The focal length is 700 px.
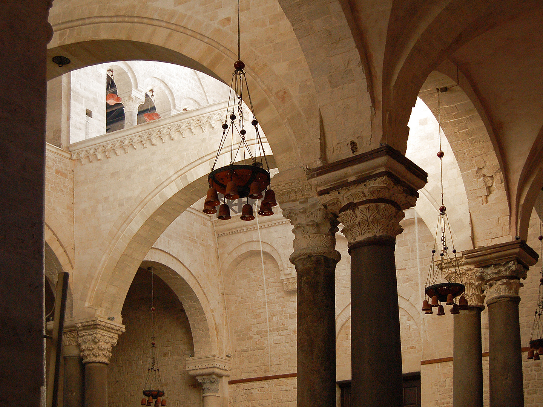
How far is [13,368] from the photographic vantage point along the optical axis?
1.96 metres

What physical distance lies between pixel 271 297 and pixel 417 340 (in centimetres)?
362

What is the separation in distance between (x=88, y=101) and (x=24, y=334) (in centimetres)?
1469

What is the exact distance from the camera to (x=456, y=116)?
891 cm

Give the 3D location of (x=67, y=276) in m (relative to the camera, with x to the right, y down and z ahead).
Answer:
(-0.80, 0.29, 2.75)

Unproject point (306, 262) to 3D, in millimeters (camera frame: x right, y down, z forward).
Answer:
(327, 549, 6556)

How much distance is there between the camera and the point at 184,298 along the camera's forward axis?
51.7ft

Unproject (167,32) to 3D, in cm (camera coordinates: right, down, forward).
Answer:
(-118, -195, 797)

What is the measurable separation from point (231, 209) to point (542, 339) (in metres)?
8.44

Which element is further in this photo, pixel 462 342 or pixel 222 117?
pixel 222 117

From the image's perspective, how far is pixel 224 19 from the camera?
25.4ft

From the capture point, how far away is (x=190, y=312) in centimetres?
1581

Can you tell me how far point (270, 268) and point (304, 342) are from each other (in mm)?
10174

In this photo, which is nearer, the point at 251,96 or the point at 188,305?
the point at 251,96

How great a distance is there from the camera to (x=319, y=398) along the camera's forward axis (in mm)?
5943

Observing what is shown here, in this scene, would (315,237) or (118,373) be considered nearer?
(315,237)

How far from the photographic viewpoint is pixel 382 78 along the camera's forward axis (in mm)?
6248

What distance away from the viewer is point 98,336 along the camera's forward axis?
12203mm

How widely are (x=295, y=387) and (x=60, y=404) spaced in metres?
5.05

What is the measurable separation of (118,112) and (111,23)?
24.2m

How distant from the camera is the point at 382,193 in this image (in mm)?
6013

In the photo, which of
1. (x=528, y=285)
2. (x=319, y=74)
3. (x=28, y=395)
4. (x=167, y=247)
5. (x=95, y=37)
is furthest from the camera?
(x=167, y=247)

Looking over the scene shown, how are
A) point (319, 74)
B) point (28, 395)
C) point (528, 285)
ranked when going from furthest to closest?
point (528, 285) > point (319, 74) > point (28, 395)
